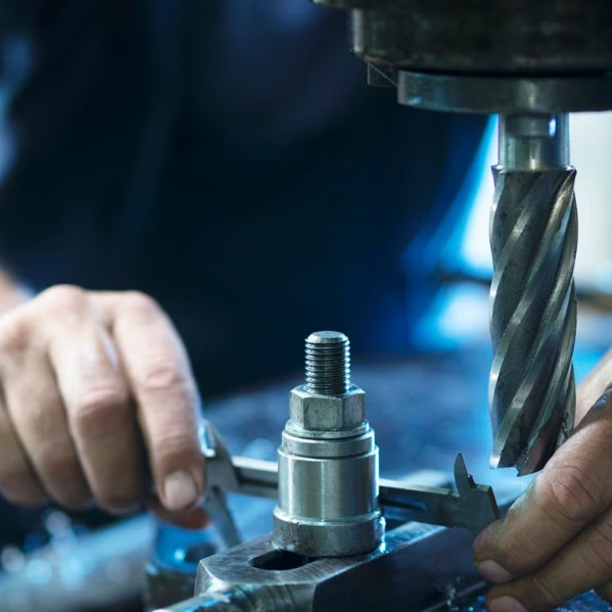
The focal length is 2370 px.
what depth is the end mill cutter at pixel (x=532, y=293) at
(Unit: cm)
85.3 cm
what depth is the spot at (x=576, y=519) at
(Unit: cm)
86.5 cm
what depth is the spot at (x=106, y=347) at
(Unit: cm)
99.0 cm
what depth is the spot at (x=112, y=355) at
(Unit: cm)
99.0 cm
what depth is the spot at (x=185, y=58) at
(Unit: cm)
135.7 cm
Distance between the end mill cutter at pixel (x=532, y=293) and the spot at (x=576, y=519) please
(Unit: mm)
84 mm
